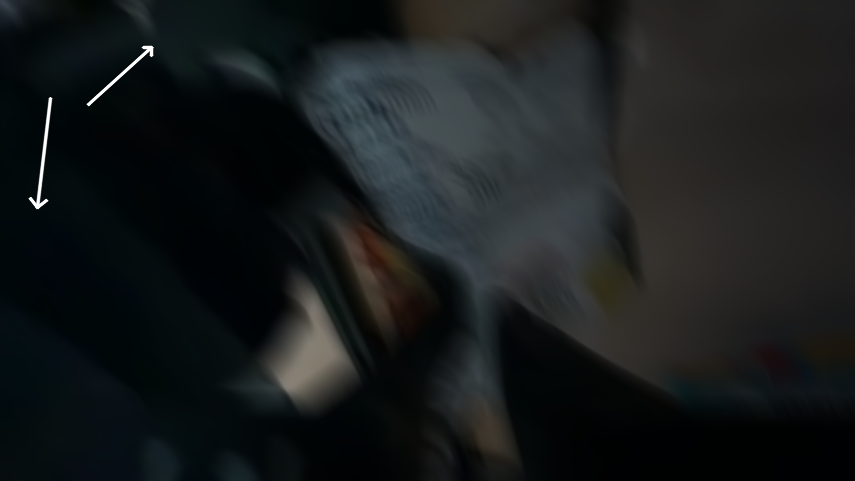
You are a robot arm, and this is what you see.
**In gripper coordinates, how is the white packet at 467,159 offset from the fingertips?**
0.0 inches to the left, 1.5 inches up and 0.5 inches forward

